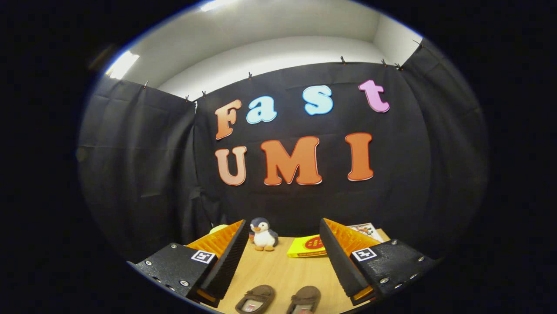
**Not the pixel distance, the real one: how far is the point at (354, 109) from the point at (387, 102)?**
Just about 26.0 cm.

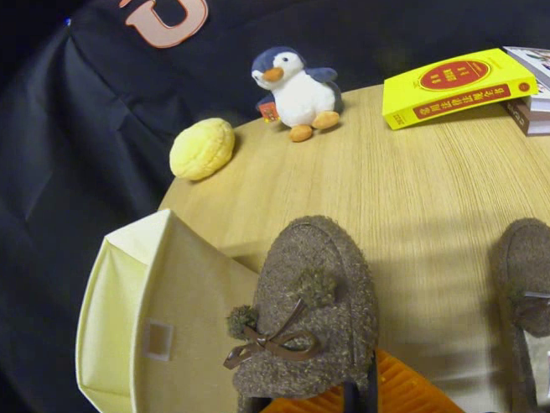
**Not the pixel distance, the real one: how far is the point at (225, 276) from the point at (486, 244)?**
Just about 29.0 cm.

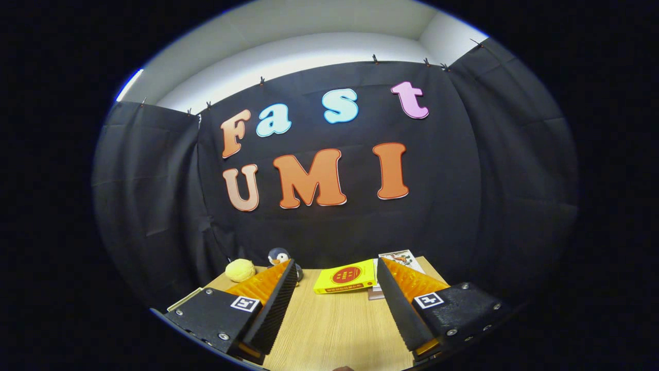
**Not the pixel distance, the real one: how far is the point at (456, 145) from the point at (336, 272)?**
Just about 94.3 cm.

